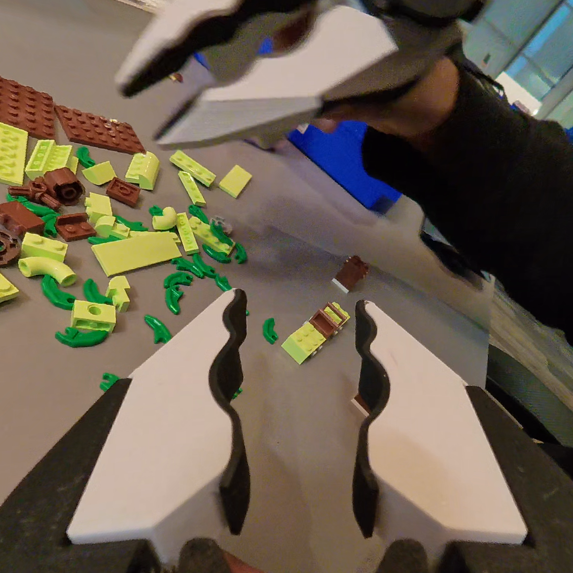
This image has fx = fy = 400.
foreground pick, the point at (x=101, y=502) vs the point at (x=461, y=8): point at (x=101, y=502)
camera range to the point at (x=524, y=105) (cm): 224
dist the point at (x=249, y=349) to the point at (x=124, y=572) (cm): 17
closer to camera (the point at (x=249, y=349) vs the point at (x=192, y=355)): point at (x=192, y=355)
nearest pick (the point at (x=242, y=13), the point at (x=124, y=572)): point at (x=124, y=572)
3D dist the point at (x=242, y=13) to the point at (x=524, y=105) (cm): 260
distance between the point at (x=192, y=355) and the point at (x=461, y=8) (cm): 18
